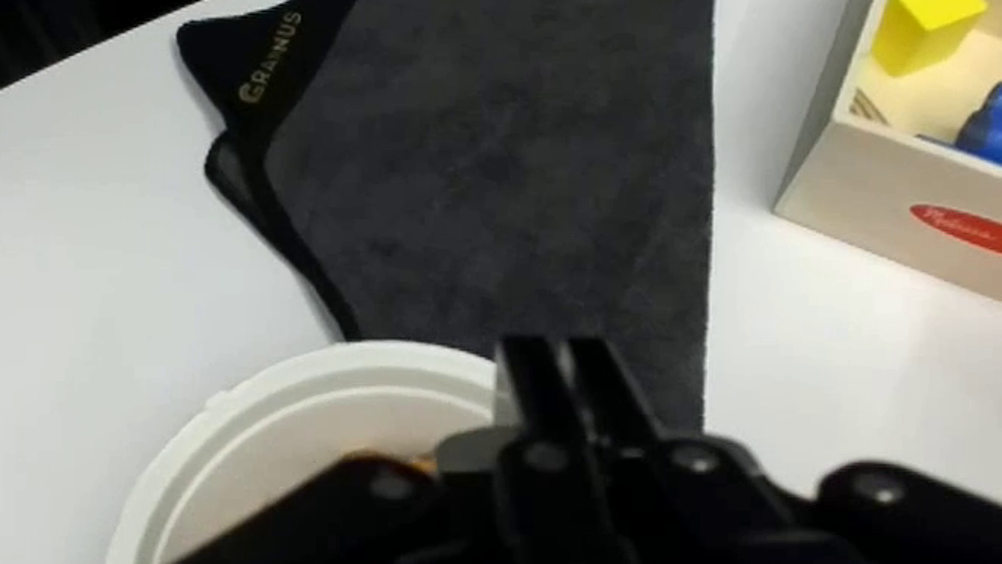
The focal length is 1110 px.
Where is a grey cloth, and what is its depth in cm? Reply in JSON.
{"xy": [464, 97], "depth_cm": 44.1}
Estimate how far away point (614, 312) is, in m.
0.392
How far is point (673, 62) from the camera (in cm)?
44.2
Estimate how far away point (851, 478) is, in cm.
12.3
